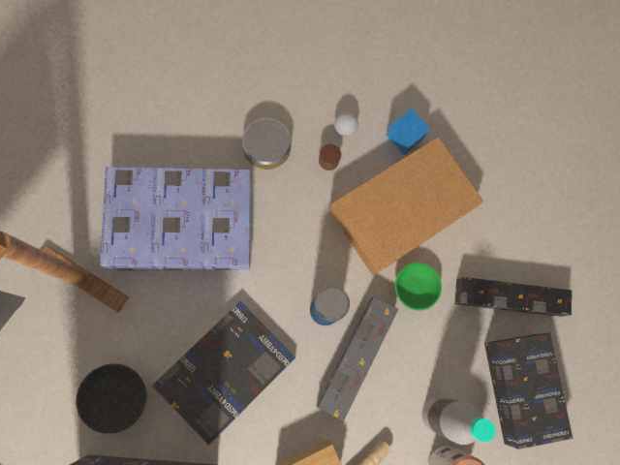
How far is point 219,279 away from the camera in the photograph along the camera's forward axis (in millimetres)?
1073

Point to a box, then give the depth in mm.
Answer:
(356, 358), 1021 mm

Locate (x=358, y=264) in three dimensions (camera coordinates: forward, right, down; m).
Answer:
(1.092, 0.086, 0.057)

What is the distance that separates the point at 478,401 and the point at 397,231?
1.059 feet

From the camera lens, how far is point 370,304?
104.0 cm

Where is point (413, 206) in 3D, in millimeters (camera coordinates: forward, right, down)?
(1062, 176, -44)

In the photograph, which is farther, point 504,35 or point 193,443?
point 504,35

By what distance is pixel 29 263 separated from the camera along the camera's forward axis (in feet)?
2.65

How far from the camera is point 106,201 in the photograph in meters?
1.03

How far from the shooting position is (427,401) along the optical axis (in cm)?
105.3

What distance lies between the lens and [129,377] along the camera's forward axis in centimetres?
102.5

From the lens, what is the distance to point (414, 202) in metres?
1.06

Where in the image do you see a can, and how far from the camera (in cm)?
(266, 143), 108.8 cm

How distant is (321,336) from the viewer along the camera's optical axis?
3.492 feet

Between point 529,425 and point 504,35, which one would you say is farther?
point 504,35

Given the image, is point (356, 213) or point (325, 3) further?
point (325, 3)

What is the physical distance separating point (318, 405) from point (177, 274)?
31.8 centimetres

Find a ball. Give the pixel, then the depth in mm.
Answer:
(346, 123), 1098 mm

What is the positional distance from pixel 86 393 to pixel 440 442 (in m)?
0.58

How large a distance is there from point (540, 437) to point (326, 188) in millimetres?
545
